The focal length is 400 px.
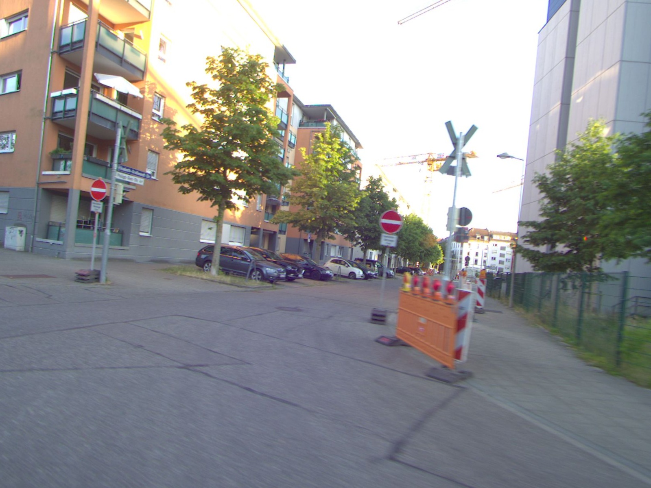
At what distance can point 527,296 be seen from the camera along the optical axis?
17.0m

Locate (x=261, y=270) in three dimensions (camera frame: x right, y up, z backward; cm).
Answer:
(-294, -116, -1826)

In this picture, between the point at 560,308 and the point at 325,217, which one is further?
the point at 325,217

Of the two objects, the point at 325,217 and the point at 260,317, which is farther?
the point at 325,217

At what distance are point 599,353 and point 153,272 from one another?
1487 centimetres

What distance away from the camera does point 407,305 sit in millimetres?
7696

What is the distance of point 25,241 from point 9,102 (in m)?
6.94

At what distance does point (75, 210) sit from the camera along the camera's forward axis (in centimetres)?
1641

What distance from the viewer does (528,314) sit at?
49.5 ft

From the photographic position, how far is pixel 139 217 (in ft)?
64.5

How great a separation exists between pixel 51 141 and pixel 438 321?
738 inches

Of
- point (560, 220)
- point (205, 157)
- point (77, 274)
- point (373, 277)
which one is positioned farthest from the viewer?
point (373, 277)

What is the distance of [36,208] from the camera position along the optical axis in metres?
17.5

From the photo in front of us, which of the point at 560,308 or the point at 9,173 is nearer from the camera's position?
the point at 560,308

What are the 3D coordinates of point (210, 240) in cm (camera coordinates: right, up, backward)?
(-733, 18, -2563)

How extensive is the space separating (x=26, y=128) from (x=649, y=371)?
23.8m

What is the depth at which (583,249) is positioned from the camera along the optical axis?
17.2m

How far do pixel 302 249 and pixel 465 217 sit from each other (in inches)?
1265

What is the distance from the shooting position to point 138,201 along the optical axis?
64.1 ft

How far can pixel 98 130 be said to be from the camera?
18108 millimetres

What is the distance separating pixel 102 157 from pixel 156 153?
2.58 meters

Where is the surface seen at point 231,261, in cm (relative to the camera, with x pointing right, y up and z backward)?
(-441, -80, -1876)

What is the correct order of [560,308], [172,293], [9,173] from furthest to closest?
[9,173], [172,293], [560,308]
